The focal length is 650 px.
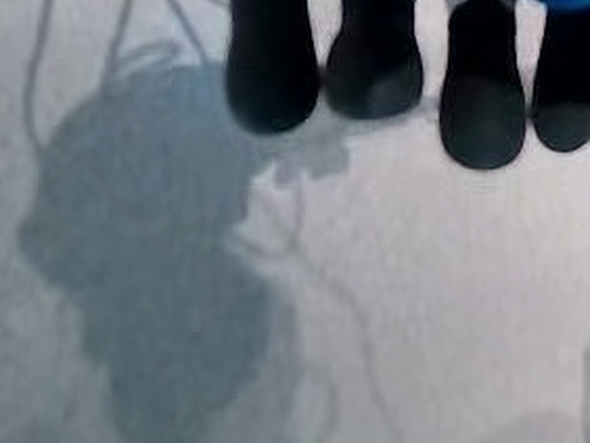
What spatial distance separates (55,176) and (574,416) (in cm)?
46.7

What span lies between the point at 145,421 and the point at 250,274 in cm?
11.1

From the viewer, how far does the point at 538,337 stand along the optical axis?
1.770 feet

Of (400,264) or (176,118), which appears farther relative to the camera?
(400,264)

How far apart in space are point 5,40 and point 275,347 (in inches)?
9.61

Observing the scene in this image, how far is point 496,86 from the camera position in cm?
11.6

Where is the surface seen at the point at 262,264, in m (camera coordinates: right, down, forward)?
(-0.021, 0.028, 0.455)

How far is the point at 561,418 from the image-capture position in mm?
566

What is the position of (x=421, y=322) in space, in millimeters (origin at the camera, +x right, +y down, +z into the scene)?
(97, 79, 502)

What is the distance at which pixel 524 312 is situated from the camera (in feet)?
1.738

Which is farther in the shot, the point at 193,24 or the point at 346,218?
the point at 346,218

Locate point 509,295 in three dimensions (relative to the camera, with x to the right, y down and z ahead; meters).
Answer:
(0.176, 0.063, 0.522)

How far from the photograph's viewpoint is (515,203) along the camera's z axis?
50.5 centimetres

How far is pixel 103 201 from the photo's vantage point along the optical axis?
0.419m

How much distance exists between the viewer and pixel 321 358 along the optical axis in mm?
483

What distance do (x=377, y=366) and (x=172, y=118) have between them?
0.233 meters

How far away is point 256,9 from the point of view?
0.382ft

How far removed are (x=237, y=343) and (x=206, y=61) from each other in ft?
0.611

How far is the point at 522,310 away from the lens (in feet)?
1.738

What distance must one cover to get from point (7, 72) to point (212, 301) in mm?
176

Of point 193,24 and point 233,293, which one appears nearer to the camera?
point 193,24
